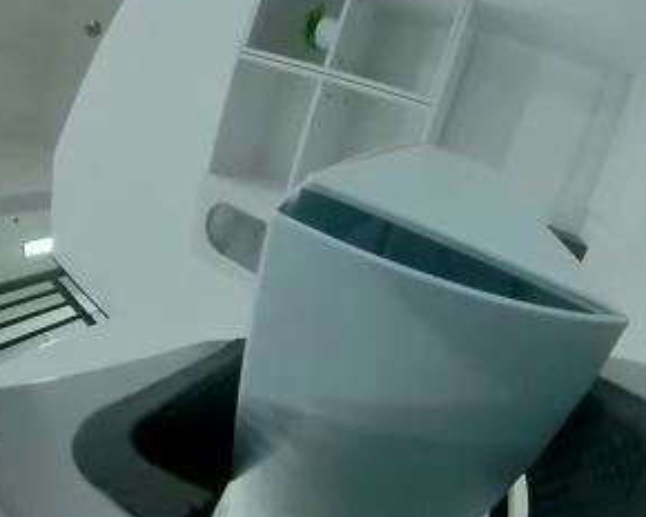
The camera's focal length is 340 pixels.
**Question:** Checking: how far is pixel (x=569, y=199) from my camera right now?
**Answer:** Approx. 78.6cm.

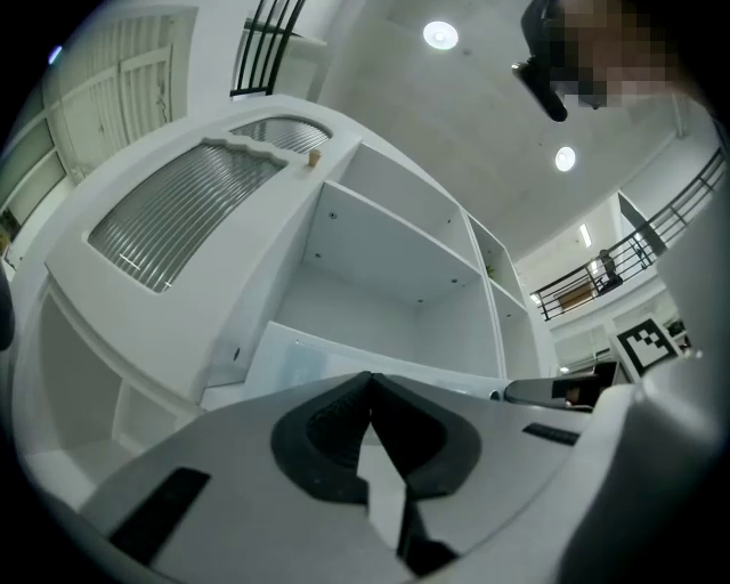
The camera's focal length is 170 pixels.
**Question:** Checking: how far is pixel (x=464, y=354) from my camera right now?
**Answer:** Approx. 32.2cm.

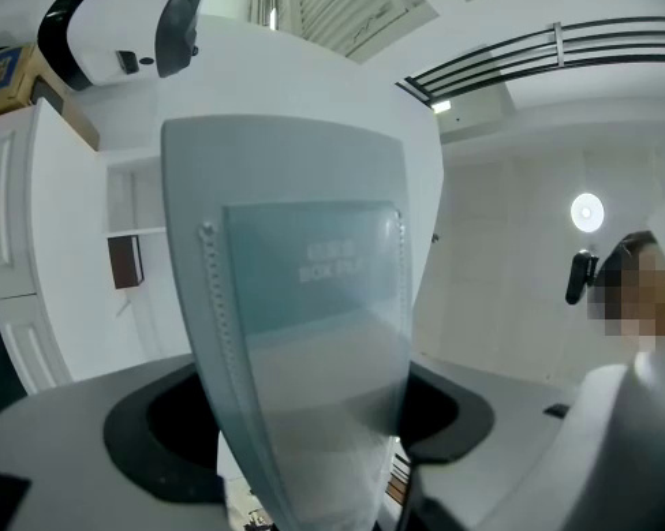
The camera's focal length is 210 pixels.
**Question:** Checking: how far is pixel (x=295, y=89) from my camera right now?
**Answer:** Approx. 96.5cm.

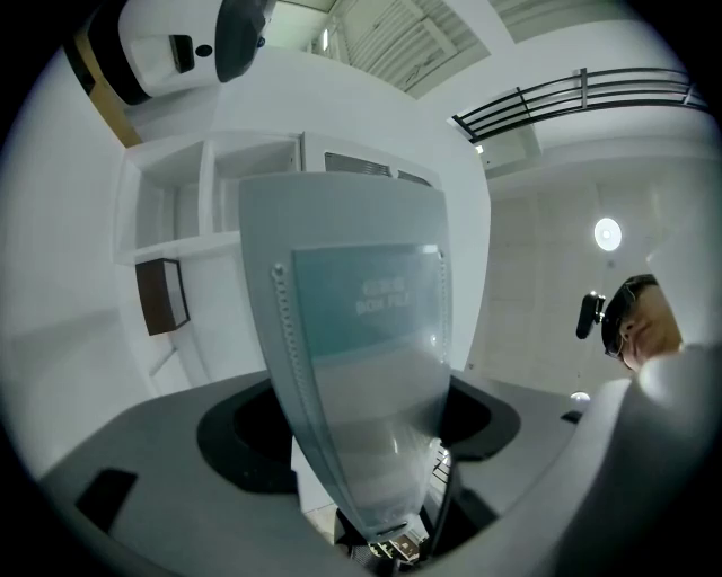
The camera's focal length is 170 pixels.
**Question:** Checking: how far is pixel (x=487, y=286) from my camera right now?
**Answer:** Approx. 356.8cm.

